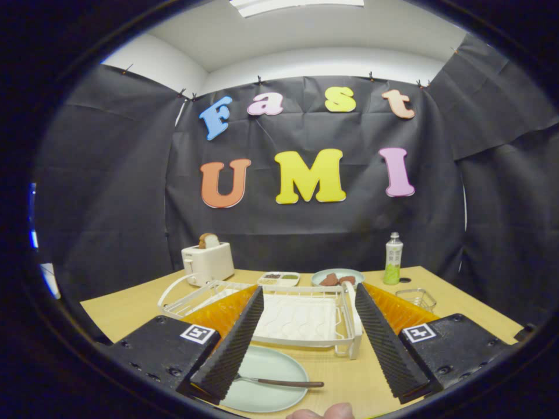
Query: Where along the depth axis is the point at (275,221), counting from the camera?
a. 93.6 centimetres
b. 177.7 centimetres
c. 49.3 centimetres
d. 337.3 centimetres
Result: a
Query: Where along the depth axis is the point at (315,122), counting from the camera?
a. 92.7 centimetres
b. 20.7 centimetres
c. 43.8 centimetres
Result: a
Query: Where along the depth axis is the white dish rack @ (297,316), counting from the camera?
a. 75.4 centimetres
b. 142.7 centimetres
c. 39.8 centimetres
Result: c
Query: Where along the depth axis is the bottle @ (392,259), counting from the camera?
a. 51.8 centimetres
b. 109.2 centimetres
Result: a
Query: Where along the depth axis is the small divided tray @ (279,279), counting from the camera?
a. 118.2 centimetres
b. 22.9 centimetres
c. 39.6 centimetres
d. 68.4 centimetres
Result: d
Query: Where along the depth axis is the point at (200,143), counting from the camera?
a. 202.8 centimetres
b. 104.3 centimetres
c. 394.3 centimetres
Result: b
